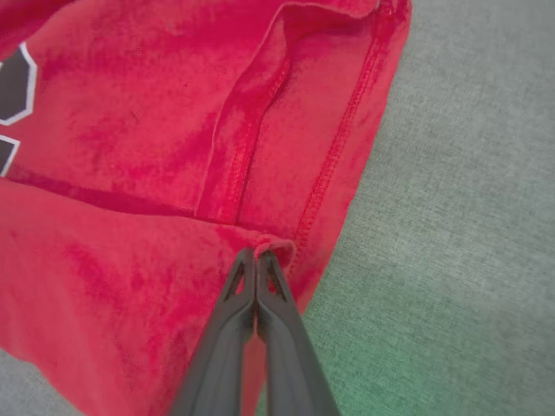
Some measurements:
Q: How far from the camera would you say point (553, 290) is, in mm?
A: about 113 millimetres
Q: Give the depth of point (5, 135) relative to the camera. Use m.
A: about 0.138 metres
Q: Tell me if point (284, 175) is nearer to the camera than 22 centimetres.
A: yes
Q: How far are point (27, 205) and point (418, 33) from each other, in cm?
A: about 21.4 centimetres
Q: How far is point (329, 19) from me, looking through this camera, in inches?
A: about 5.8 inches
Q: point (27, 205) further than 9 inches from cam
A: no
